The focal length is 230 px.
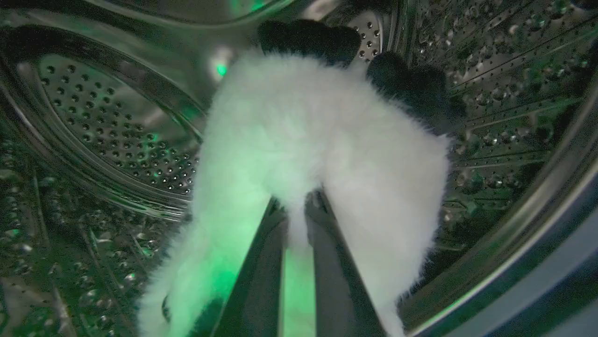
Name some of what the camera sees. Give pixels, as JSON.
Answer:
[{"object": "plush laundry", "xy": [303, 126]}, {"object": "washing machine", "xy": [117, 131]}]

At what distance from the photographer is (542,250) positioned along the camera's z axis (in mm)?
102

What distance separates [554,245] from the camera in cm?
9.8

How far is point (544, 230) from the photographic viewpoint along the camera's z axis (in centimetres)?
10.2
